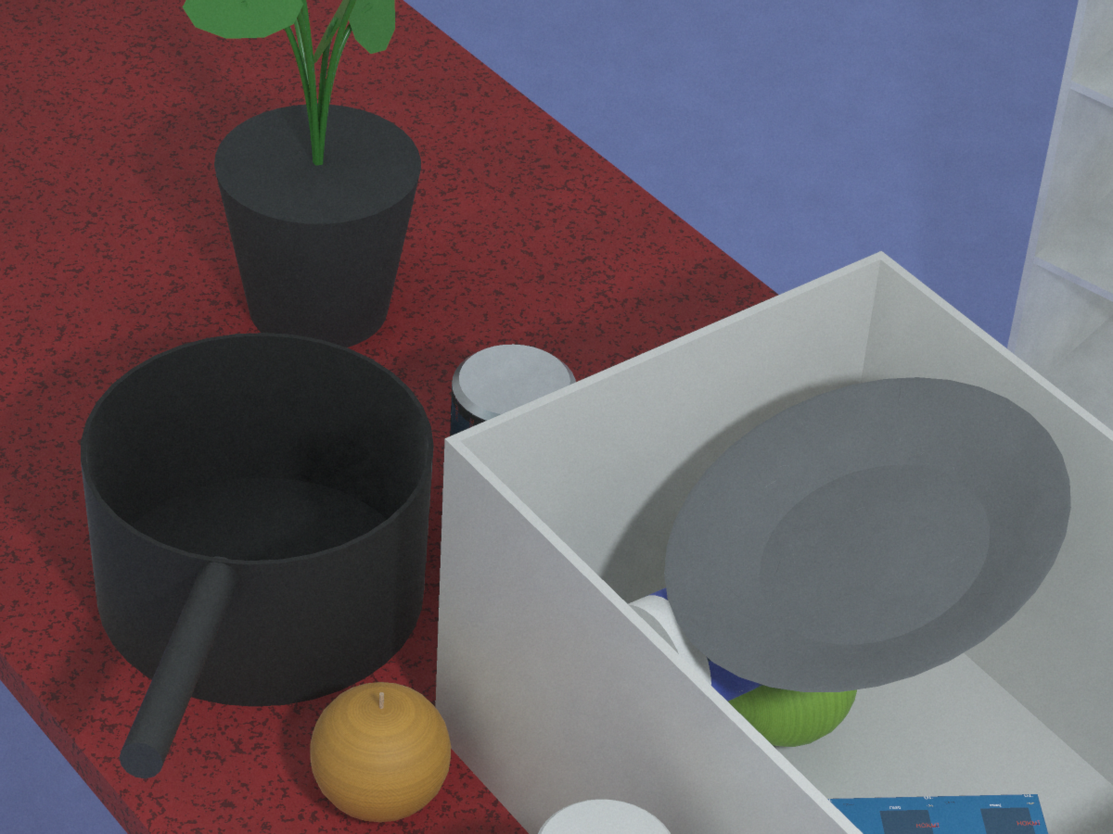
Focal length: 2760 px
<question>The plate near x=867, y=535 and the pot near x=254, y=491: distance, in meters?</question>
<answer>~0.44 m</answer>
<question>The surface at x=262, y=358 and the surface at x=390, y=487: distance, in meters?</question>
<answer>~0.11 m</answer>
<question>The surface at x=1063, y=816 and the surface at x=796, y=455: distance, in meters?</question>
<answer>~0.26 m</answer>
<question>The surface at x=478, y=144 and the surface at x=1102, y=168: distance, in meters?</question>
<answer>~0.74 m</answer>
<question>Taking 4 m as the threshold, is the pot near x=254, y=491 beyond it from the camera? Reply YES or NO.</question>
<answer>NO</answer>
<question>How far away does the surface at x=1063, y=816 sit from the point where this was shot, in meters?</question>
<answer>~1.54 m</answer>
